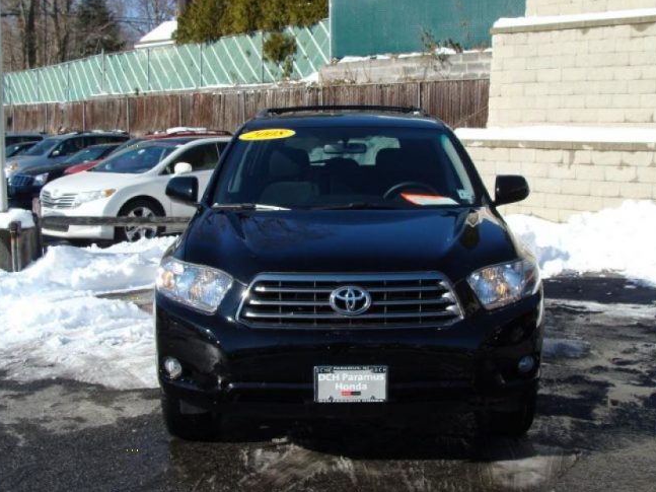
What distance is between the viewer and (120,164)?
43.9ft

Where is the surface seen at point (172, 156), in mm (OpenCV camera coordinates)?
(-2319, -1334, 12997)

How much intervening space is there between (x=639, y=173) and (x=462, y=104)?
640 cm

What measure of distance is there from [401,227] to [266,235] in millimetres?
708

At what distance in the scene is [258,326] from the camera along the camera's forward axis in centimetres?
399

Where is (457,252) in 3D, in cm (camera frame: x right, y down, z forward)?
(63, 3, 424)

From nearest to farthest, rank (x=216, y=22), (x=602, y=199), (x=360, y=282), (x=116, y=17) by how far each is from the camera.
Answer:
(x=360, y=282) < (x=602, y=199) < (x=216, y=22) < (x=116, y=17)

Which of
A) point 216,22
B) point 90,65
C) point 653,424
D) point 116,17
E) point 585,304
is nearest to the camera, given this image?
point 653,424

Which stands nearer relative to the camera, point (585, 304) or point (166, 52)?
point (585, 304)

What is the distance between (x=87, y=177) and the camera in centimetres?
1273

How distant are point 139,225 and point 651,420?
7438 mm

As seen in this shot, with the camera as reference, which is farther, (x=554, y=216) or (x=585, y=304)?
(x=554, y=216)

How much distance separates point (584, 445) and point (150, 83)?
31.1 meters

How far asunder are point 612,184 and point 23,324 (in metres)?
8.50

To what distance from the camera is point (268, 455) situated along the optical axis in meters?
4.56

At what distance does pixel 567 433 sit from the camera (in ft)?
16.0

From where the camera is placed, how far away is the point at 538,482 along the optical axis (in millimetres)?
4208

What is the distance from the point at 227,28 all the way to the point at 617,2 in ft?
61.1

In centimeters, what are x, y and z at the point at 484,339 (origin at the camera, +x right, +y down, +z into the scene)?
(72, 43, 402)

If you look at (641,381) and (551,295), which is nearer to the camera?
(641,381)

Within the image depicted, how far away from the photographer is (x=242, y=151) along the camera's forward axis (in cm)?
569

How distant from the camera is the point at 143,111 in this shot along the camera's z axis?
31343mm

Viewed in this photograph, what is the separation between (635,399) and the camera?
18.0 feet
